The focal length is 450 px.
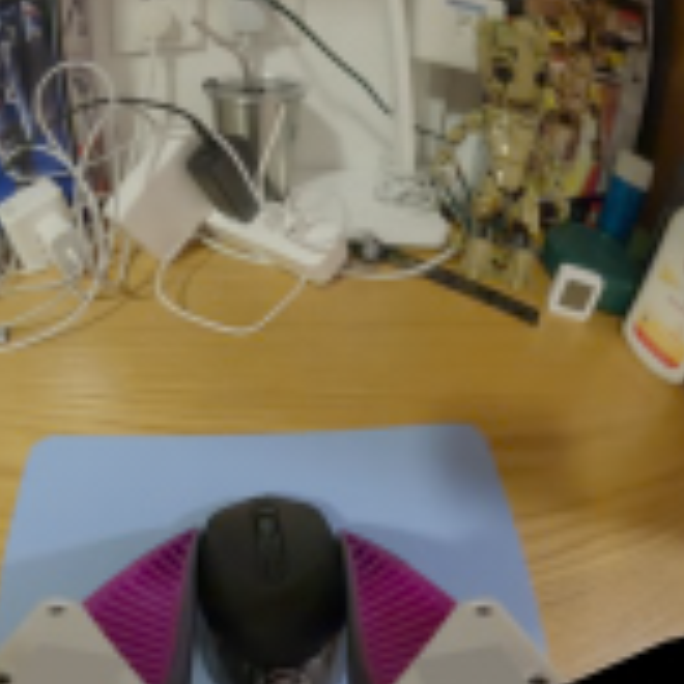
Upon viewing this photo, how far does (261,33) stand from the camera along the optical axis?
14.42 inches

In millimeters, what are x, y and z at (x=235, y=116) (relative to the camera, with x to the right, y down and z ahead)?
(-80, -185, 330)

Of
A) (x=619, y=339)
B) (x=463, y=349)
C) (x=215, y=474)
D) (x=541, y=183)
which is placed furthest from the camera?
(x=541, y=183)

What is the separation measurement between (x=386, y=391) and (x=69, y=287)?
10.40 inches

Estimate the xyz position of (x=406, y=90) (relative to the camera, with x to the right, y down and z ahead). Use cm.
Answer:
(6.6, -22.2, 35.7)

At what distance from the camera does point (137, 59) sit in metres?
0.356

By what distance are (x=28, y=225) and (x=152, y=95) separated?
18.9 cm

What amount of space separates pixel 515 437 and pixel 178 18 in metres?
0.458

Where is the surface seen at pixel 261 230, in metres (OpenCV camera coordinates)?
(-0.062, -0.090, 0.353)

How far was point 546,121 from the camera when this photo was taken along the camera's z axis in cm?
40.2

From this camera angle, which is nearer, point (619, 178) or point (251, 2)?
point (251, 2)

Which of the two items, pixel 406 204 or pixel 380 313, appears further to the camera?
pixel 406 204

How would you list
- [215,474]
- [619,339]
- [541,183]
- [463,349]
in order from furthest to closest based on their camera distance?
[541,183]
[619,339]
[463,349]
[215,474]

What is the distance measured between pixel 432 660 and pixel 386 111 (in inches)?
17.17

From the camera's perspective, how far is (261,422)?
0.255 m

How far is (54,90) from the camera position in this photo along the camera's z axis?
29.5 cm

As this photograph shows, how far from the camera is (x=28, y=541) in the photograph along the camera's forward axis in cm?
17.3

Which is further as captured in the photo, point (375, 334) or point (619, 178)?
point (619, 178)

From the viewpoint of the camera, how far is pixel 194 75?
0.383 metres

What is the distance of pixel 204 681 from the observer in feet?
0.477

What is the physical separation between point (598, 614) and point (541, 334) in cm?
22.5

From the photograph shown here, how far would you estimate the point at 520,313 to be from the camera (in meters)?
0.358

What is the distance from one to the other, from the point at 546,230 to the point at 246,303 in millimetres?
314
